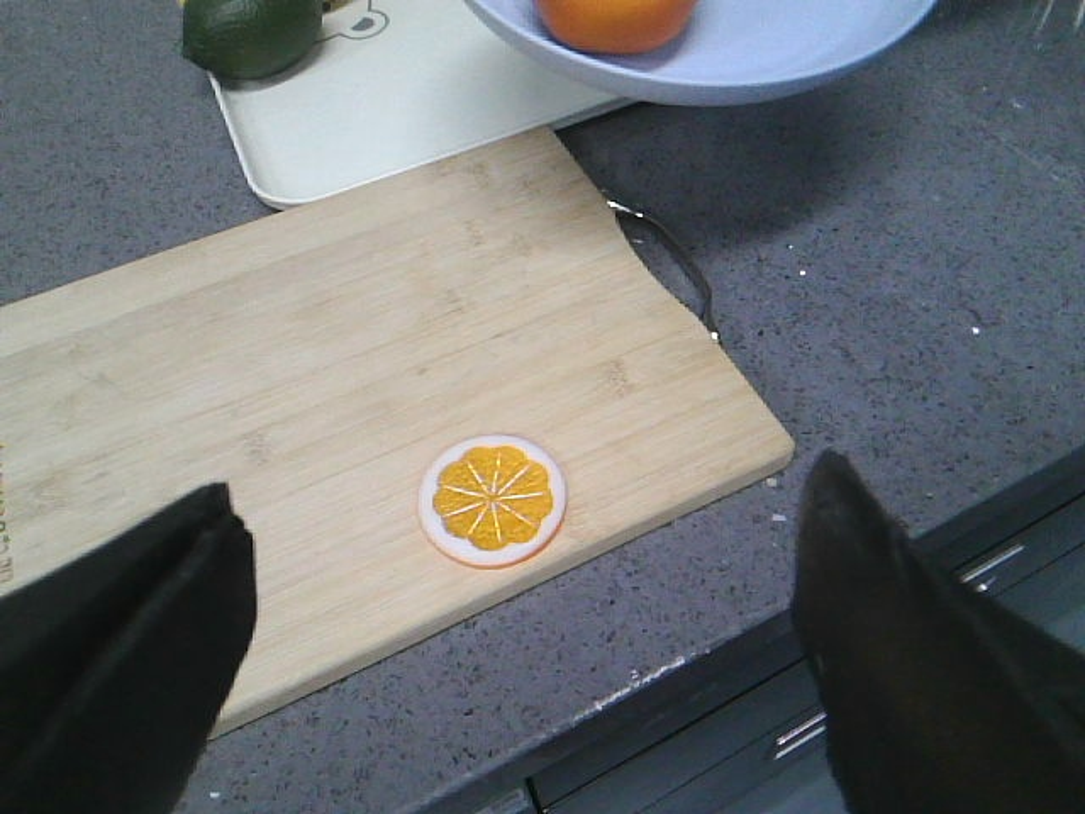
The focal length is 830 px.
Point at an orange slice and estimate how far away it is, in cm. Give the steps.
Pixel: (492, 496)
Edges: (419, 501), (565, 501)
Size in the image = 565 − 419 = 146 px
Physical size ≈ 5.8 cm
Distance = focal length × physical size ÷ size in the image = 830 × 5.8 ÷ 146 = 33.0 cm
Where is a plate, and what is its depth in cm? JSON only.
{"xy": [743, 51], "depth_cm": 38.5}
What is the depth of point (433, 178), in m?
0.447
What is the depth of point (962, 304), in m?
0.391
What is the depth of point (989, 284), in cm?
39.7
